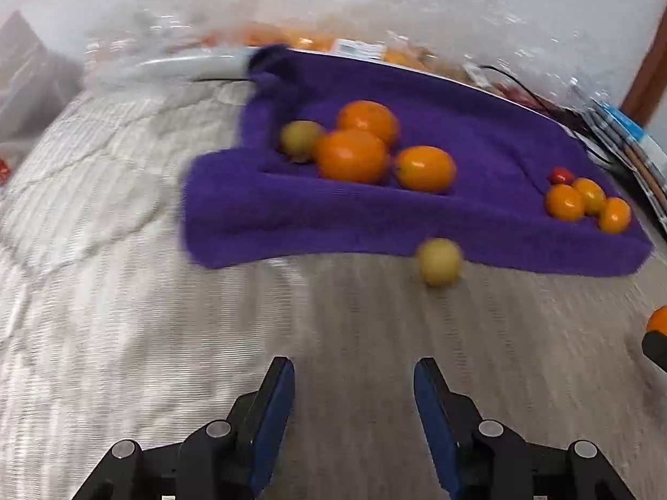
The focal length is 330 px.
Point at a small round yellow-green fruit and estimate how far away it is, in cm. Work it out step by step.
Location: (438, 256)
Edge pixels: (439, 238), (439, 286)
Apparent size = 286 - 238 = 48 px
Physical size: about 2.4 cm
Depth = focal length * physical size / apparent size = 330 * 2.4 / 48 = 16.5 cm
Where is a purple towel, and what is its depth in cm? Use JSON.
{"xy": [250, 205], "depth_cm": 13.4}
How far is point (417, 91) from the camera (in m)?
0.283
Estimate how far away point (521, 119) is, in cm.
30.6
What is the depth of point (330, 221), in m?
0.149
